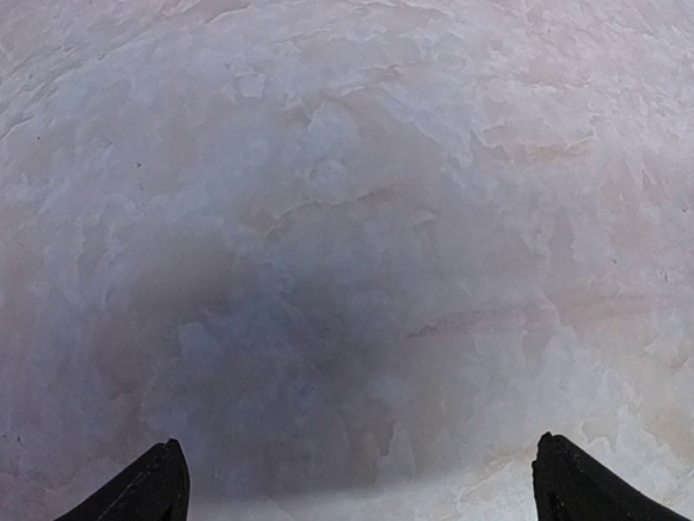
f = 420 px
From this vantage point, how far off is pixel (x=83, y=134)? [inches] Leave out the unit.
7.7
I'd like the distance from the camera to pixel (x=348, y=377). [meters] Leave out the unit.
0.165
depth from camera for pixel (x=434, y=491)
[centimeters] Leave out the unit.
15.2
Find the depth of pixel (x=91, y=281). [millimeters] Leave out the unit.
172
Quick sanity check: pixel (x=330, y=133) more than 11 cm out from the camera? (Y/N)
Y
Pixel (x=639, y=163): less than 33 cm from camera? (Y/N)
Y
